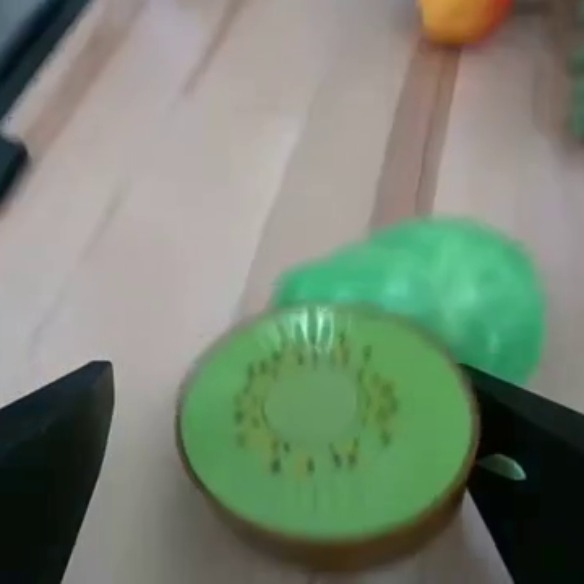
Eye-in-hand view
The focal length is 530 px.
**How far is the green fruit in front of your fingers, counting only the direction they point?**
9 millimetres.

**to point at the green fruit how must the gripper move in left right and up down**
Right by 30 millimetres; up by 20 millimetres.

